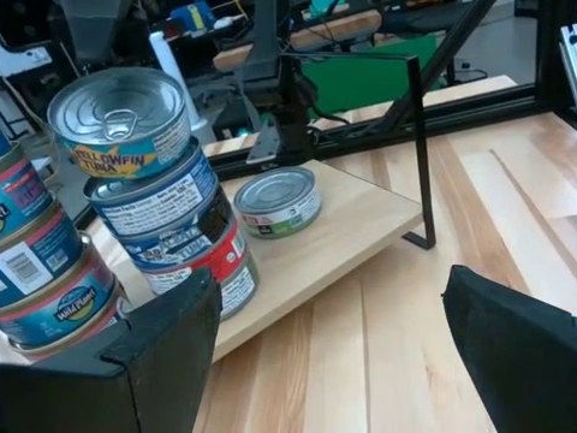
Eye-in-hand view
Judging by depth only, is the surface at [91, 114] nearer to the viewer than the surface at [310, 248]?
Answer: Yes.
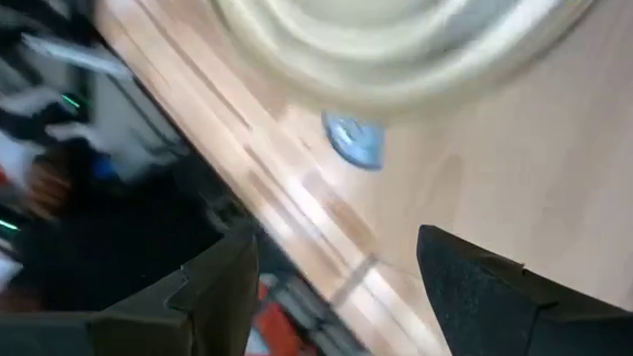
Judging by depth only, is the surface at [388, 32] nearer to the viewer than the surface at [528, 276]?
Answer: No.
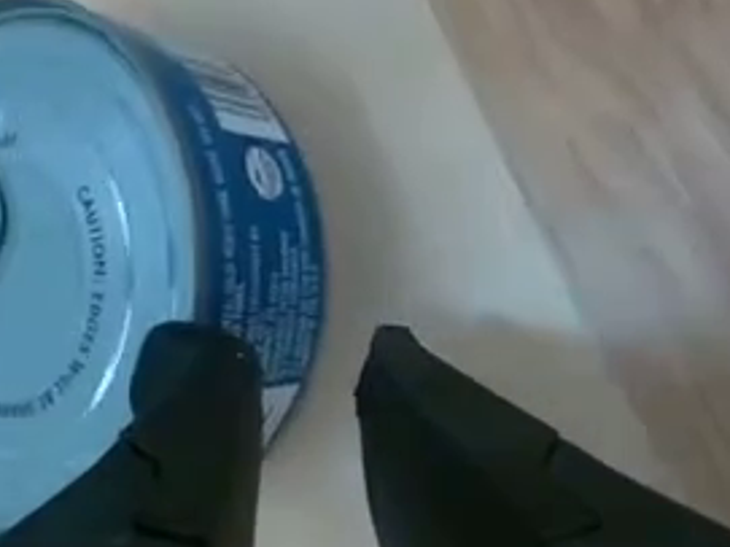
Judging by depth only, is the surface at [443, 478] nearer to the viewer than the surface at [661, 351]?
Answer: Yes.
